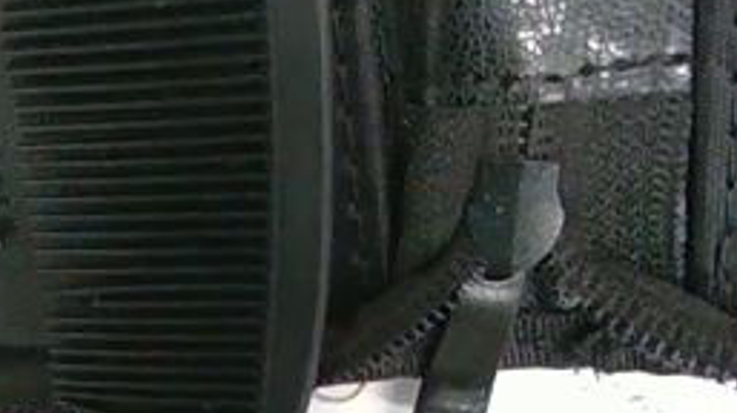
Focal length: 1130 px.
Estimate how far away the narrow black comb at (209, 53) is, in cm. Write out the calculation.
True span: about 3.4 cm
Edges: (4, 53), (328, 53)
Span in the image = 328 - 4 = 324 px
Depth = focal length * true span / span in the image = 1130 * 3.4 / 324 = 11.9 cm
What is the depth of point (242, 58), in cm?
11.3
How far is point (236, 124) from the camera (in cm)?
11.6
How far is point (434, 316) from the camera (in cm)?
12.3
